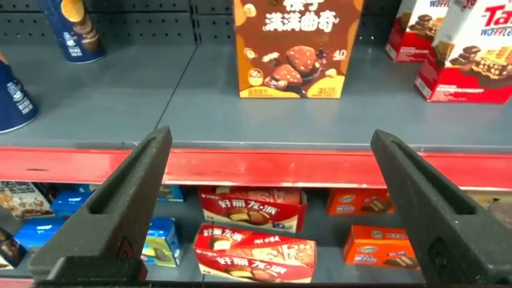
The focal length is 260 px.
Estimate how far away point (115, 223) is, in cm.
7.3
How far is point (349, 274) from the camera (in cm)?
59.5
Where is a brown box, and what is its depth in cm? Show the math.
Location: (296, 34)
Edges: (237, 49), (351, 49)
Span in pixels = 351 - 237 = 114 px
Actual span ~ 13.6 cm
Depth = focal length * actual span / span in pixels = 260 * 13.6 / 114 = 31.0 cm
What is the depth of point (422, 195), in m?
0.088
